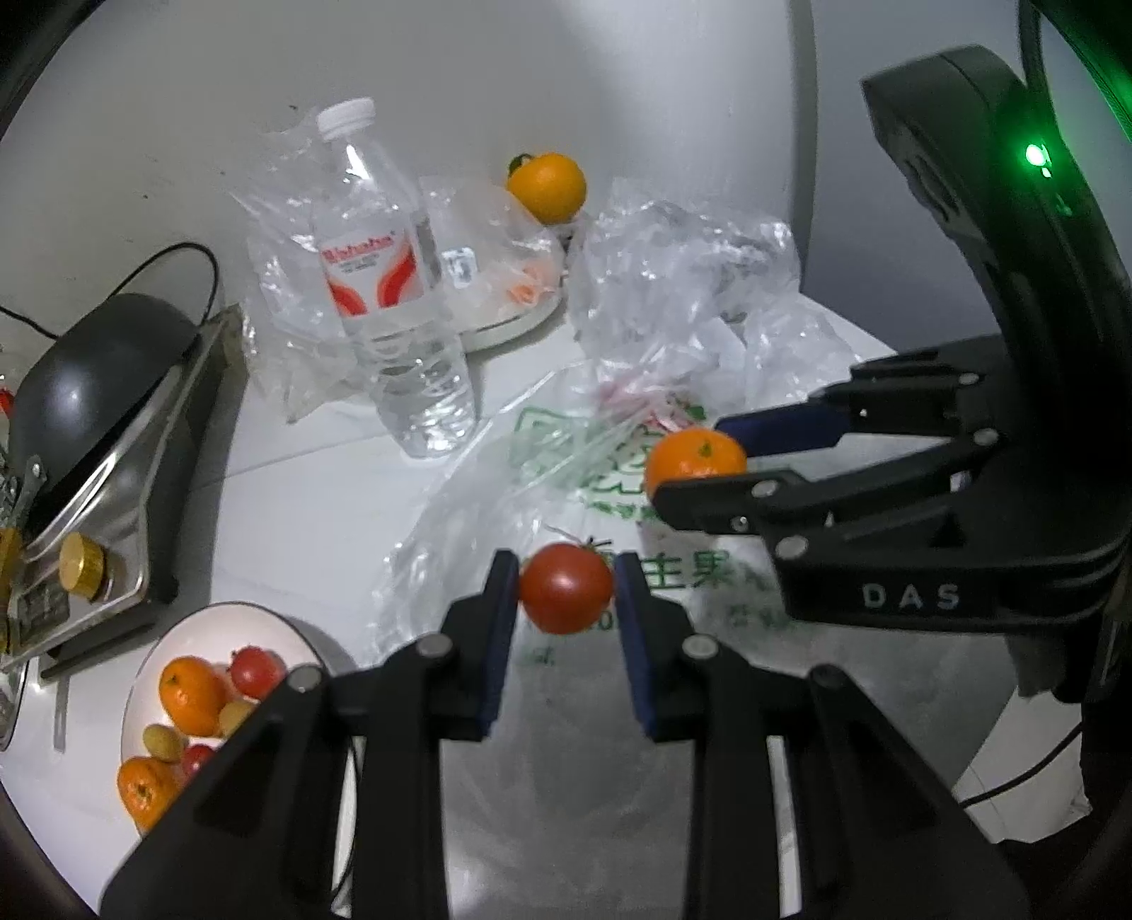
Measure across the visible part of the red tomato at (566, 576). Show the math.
Actual span ≈ 2.8 cm
Opposite edges: (566, 542), (566, 635)
Span in the image = 635 − 542 = 93 px
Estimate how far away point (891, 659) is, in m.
0.148
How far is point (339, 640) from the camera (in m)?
0.192
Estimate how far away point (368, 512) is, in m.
0.255
